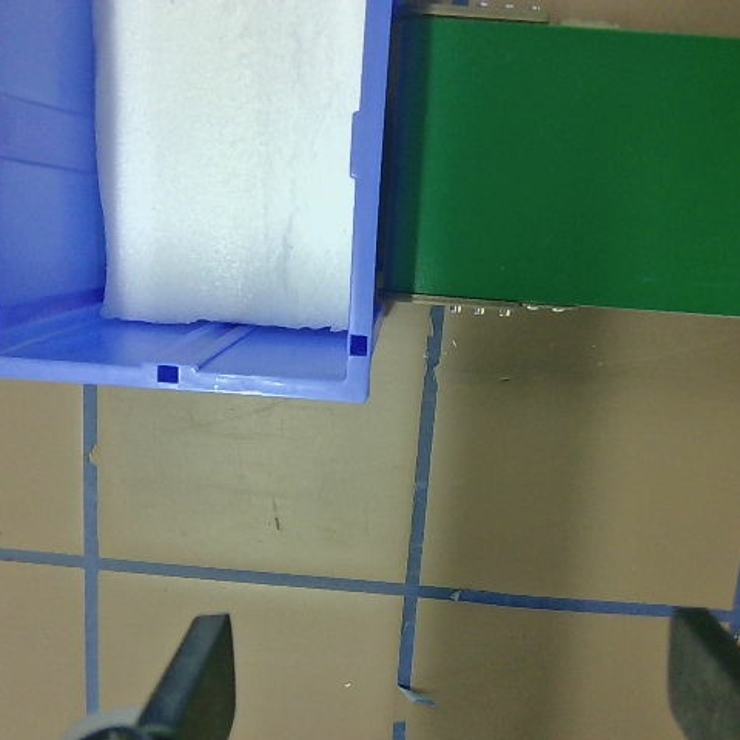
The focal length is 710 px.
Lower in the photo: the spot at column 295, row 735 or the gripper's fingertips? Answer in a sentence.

The spot at column 295, row 735 is lower in the photo.

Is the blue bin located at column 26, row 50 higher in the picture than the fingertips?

Yes.

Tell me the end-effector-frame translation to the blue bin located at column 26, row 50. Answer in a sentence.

Move the gripper 20.2 centimetres left, 20.0 centimetres up and 23.1 centimetres forward.

